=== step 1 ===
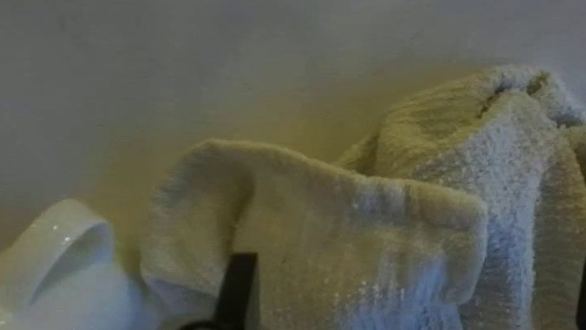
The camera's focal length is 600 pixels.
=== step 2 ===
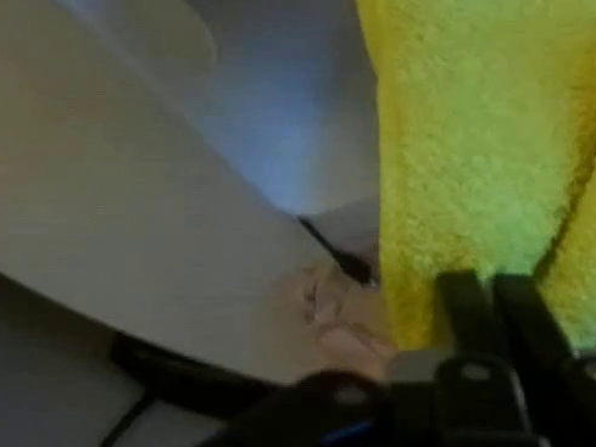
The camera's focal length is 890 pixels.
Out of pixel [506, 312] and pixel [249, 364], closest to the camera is pixel [506, 312].
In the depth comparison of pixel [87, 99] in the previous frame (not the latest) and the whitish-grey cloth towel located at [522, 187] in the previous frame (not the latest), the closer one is the whitish-grey cloth towel located at [522, 187] in the previous frame (not the latest).
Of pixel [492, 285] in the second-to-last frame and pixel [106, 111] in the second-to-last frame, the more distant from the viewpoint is pixel [106, 111] in the second-to-last frame.
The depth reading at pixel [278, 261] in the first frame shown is 9.3 inches.
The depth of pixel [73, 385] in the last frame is 43.6 inches.
